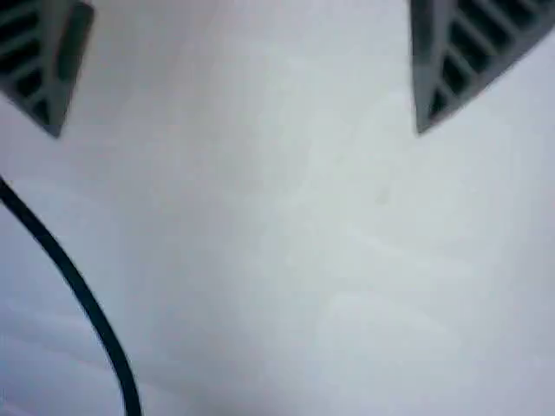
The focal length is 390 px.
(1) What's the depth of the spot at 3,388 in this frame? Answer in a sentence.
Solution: The distance between the camera and the spot at 3,388 comes out to 8.3 inches.
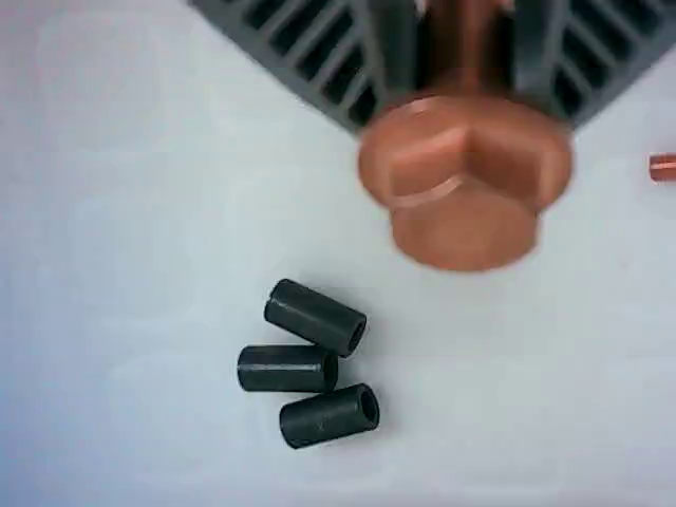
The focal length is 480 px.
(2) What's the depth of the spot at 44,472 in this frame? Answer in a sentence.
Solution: The distance between the camera and the spot at 44,472 comes out to 11.3 inches.
